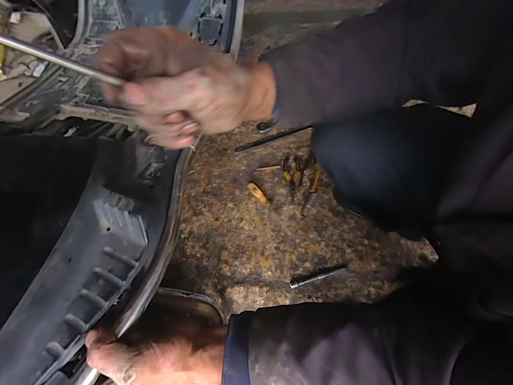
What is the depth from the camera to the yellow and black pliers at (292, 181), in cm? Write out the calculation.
Opposite edges: (293, 158), (293, 202)
Actual size across the view ≈ 13.7 cm
Size in the image = 202 − 158 = 44 px
Focal length ≈ 260 px
Depth = focal length × actual size ÷ size in the image = 260 × 13.7 ÷ 44 = 81.0 cm
